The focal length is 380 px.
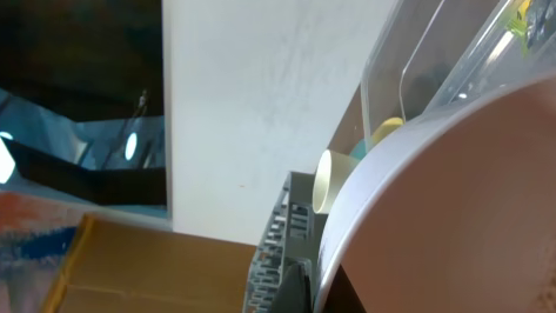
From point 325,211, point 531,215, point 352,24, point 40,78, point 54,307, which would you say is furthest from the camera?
point 54,307

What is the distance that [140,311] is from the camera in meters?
1.25

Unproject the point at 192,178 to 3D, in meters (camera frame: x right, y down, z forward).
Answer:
(-0.223, 0.057, 1.025)

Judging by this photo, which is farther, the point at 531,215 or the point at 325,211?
the point at 325,211

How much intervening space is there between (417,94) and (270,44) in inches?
15.20

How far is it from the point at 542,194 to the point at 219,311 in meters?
1.27

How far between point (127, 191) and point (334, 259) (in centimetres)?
140.1

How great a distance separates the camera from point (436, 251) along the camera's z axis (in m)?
0.11

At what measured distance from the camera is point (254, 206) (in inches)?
43.63

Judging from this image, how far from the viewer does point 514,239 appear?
114mm

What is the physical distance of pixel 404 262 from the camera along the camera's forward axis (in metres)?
0.11

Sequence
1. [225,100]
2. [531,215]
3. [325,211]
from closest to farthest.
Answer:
[531,215] → [325,211] → [225,100]

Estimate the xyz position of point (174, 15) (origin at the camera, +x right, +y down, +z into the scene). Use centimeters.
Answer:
(-16.9, -23.2, 64.3)

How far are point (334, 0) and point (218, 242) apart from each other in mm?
994

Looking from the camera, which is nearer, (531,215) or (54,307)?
(531,215)

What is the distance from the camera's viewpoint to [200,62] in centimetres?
71.4

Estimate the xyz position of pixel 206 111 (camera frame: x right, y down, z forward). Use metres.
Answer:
(-0.148, -0.095, 0.816)

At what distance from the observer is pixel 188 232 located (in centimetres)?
128.1

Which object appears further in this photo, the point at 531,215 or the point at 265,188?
the point at 265,188

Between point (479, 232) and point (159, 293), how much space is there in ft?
4.32

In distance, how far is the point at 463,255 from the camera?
0.12 metres

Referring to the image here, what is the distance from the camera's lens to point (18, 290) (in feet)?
4.21

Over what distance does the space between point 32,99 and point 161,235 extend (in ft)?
1.91
